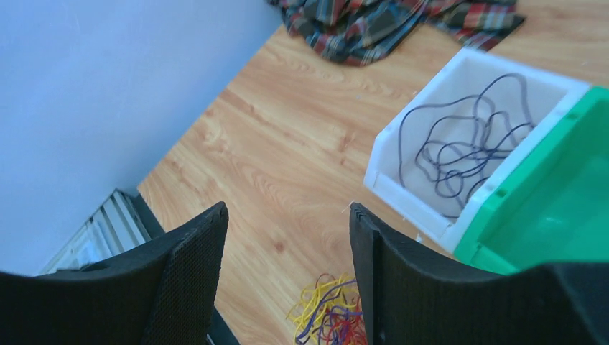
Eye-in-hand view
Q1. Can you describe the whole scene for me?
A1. A black gripper is held over a light wooden surface, with a tangle of colourful thin strands near its fingertips. To the right are a white bin with dark cords in it and a green bin beside it. A plaid cloth lies at the top, and a pale blue-grey surface fills the upper left.

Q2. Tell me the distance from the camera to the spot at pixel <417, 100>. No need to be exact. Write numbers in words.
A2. Thirty-three centimetres

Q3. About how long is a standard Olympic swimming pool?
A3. 50 metres

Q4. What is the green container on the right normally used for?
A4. Holding or storing small items

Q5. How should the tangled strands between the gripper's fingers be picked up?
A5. Pinch them gently and lift slowly to avoid snagging

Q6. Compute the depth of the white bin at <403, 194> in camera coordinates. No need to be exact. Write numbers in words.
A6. Thirty-two centimetres

